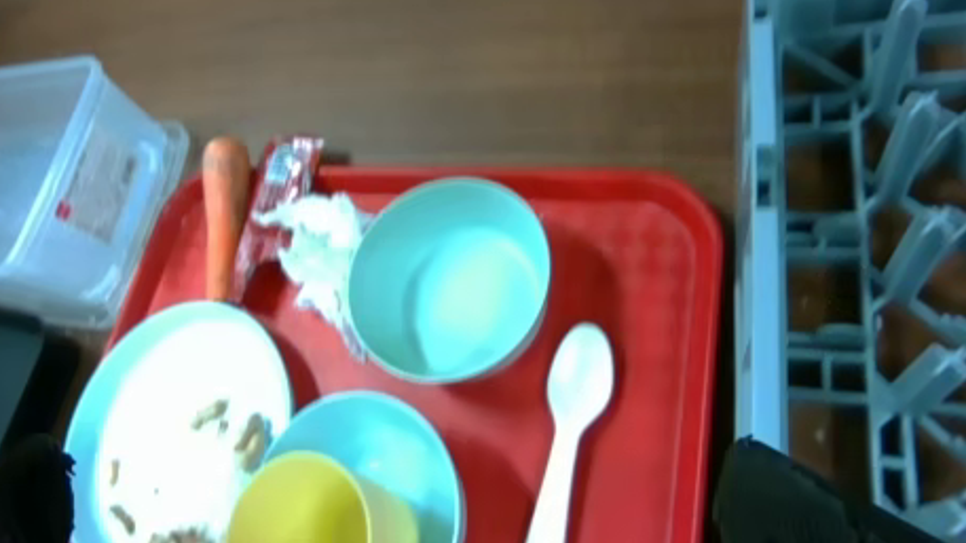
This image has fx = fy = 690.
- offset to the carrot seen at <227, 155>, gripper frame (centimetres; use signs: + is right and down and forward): -12.4, +9.4, +40.3
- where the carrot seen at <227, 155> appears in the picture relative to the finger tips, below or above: above
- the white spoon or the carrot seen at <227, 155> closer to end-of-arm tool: white spoon
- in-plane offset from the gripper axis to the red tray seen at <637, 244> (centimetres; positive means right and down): +13.8, +10.5
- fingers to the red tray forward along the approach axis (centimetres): 28.1
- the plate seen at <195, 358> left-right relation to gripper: left
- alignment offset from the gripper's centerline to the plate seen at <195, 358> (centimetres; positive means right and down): -14.1, +21.7
